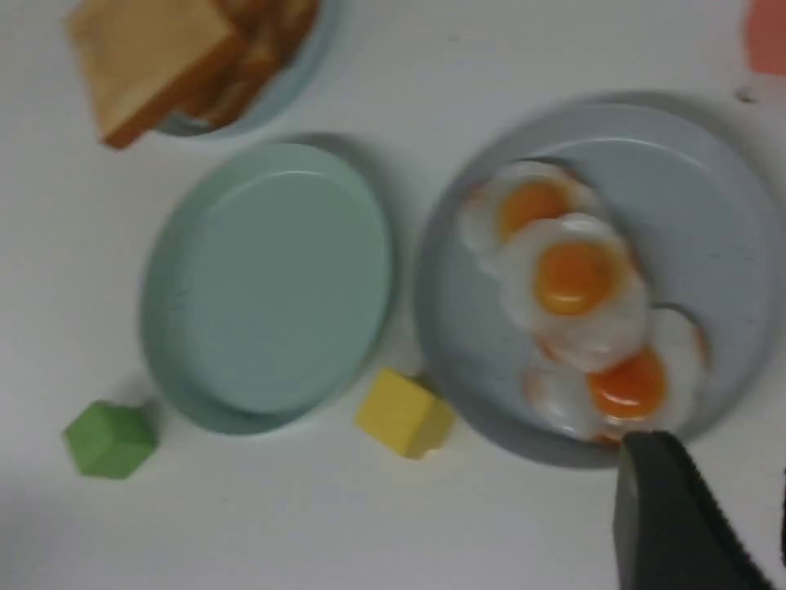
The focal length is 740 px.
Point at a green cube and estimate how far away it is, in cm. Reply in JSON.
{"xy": [110, 439], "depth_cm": 44.8}
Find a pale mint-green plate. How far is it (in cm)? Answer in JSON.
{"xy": [267, 285], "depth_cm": 47.0}
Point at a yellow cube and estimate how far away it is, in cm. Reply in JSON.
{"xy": [405, 416], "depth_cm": 36.8}
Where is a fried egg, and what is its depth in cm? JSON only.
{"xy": [533, 191], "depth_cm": 39.6}
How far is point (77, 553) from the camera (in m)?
0.48
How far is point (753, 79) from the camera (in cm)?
37.3
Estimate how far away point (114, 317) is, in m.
0.53
